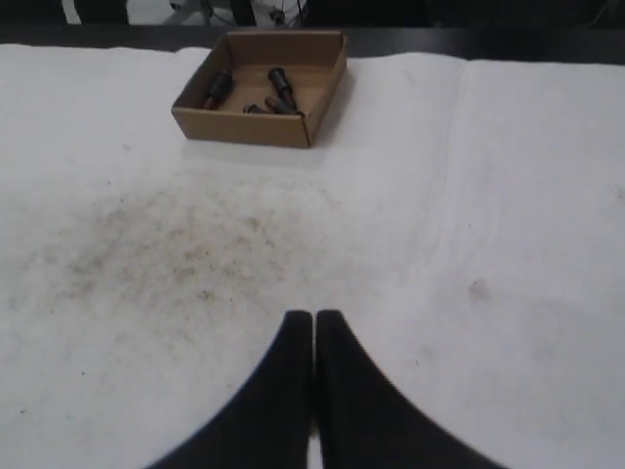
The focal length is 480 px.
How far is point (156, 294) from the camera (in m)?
0.41
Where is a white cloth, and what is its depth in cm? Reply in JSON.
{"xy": [450, 214], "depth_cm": 41.3}
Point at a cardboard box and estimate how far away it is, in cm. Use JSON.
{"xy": [311, 56], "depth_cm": 58.6}
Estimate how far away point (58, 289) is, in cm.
43.3
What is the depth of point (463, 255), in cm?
38.4
